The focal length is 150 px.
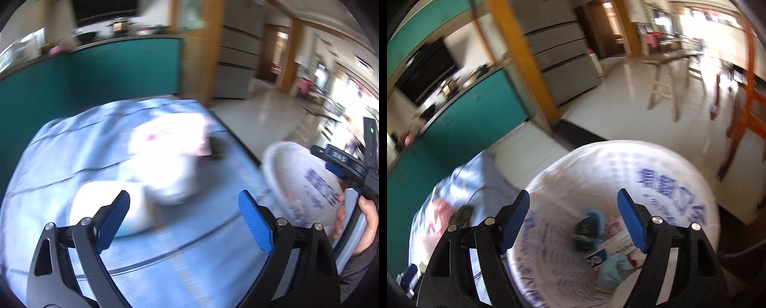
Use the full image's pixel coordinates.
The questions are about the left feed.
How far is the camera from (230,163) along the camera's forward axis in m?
0.242

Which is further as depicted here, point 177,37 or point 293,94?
point 293,94

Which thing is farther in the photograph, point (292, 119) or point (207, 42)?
point (292, 119)

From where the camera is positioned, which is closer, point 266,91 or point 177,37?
point 177,37

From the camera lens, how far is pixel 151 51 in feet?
4.098

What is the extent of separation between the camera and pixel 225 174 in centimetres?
22.2

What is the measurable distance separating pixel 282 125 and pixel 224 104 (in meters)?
0.773

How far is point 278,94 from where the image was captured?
8.812ft

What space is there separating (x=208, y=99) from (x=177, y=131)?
1289 mm

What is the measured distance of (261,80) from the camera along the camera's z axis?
3690mm

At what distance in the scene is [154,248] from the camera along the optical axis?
133 mm

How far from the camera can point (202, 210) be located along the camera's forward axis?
0.574 ft

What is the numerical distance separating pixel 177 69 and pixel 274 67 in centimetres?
413.8

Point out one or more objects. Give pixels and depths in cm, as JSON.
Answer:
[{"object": "white-lined bin", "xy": [284, 171], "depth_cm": 36.3}, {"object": "bigger white wad", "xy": [173, 175], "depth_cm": 14.7}, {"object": "blue-clothed desk", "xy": [59, 166], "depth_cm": 20.3}, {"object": "small dark scrap", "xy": [217, 148], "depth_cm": 26.8}]

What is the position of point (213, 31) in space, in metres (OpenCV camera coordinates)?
(0.232, -0.948, 0.833)

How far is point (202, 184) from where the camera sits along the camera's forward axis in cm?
20.6

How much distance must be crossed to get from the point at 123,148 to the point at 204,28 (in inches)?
47.48

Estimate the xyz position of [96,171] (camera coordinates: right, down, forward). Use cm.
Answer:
(-14.2, 3.1, 20.7)
